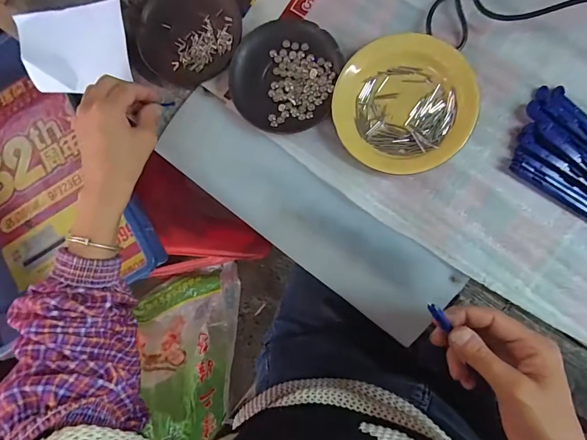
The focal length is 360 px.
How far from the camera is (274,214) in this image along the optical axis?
38.6 cm

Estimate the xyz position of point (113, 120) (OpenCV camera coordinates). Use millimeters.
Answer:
(-171, -94, 344)

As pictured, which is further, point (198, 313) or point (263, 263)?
point (263, 263)

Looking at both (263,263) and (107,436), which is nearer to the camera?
(107,436)

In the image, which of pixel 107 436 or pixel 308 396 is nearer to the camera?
pixel 107 436

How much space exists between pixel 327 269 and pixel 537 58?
11.39 inches

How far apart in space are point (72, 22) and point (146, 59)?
3.39 inches

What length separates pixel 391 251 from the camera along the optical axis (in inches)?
14.21

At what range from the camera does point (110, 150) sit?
34.5cm

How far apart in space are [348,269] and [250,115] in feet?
0.625

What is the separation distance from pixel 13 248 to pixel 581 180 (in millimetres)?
779

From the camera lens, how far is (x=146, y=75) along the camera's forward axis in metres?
0.428

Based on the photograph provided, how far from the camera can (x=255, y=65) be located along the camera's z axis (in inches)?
15.12

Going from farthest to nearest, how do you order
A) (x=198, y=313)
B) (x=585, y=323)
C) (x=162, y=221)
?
(x=198, y=313) > (x=162, y=221) > (x=585, y=323)

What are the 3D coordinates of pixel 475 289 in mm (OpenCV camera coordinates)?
(177, 68, 354)

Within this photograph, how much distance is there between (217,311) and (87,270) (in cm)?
57.8

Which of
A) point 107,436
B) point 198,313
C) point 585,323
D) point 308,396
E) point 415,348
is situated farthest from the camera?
point 198,313

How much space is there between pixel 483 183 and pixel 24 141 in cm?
69.6

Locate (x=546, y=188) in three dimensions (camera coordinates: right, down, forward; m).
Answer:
(0.237, -0.029, 0.340)

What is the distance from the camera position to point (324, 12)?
388 mm

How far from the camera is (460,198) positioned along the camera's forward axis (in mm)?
355

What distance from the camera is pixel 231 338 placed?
0.891 meters

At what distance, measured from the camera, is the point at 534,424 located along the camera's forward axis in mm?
244
